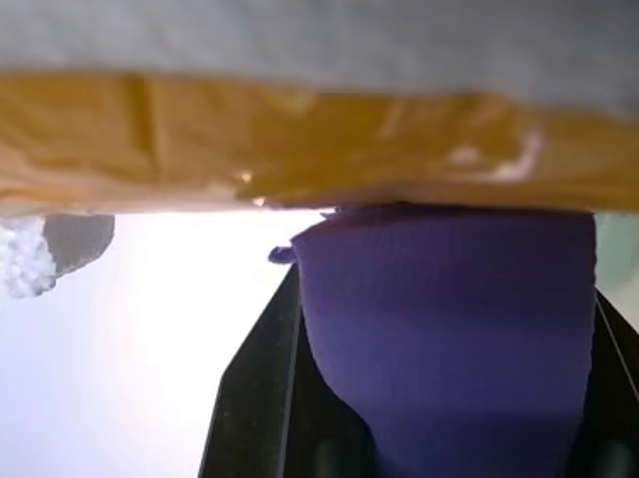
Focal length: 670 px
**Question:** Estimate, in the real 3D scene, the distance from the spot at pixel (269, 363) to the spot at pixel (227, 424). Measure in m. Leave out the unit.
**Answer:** 0.007

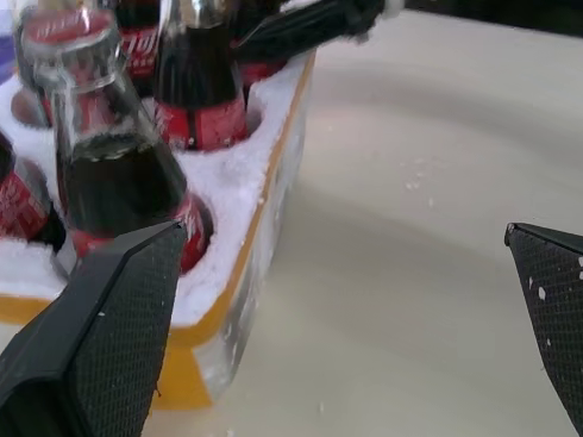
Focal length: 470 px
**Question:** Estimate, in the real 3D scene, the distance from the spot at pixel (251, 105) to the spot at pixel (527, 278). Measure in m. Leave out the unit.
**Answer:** 0.221

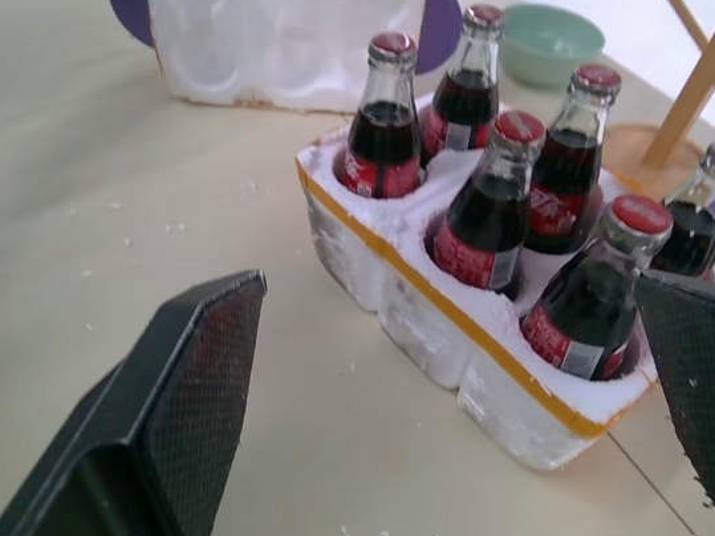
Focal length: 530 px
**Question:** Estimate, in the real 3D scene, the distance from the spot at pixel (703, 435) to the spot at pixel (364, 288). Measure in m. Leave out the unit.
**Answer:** 0.294

